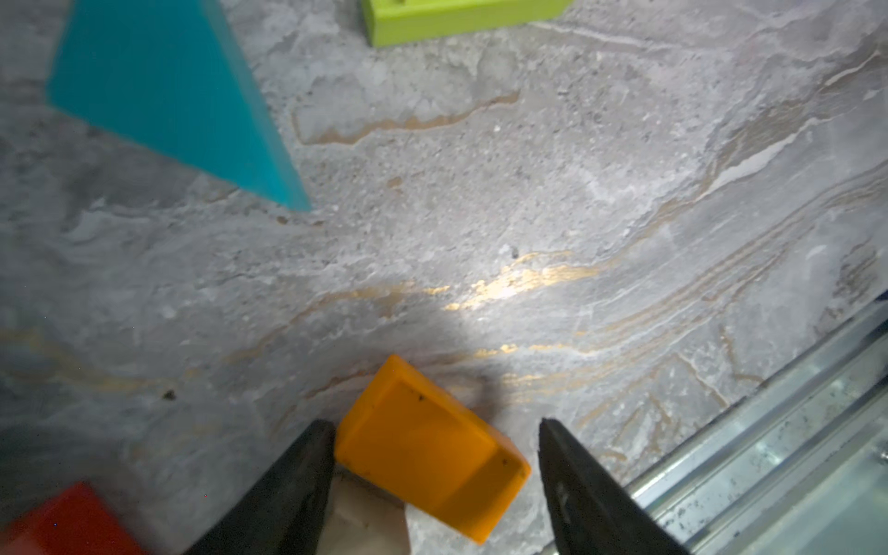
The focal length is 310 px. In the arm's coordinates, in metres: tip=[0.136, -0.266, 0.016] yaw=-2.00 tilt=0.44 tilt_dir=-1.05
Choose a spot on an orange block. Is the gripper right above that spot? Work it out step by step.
Orange block: pixel (422, 451)
Where the gripper would land: (437, 438)
Error right in the image ≈ -0.007 m
Error up in the image ≈ 0.002 m
Image right, in the arm's axes = (cos(yaw), sin(yaw)) = (cos(-2.00), sin(-2.00)) = (-0.416, -0.909)
Image up, in the arm's axes = (-sin(yaw), cos(yaw)) = (0.909, -0.416)
Move = error right × image right + error up × image up = -0.007 × (-0.416, -0.909) + 0.002 × (0.909, -0.416) = (0.005, 0.006) m
Target = tip + move = (0.136, -0.266) + (0.005, 0.006) = (0.141, -0.260) m
Length of the move = √(0.005² + 0.006²) = 0.008 m
Lined up (within 0.02 m)? 0.008 < 0.02, so yes
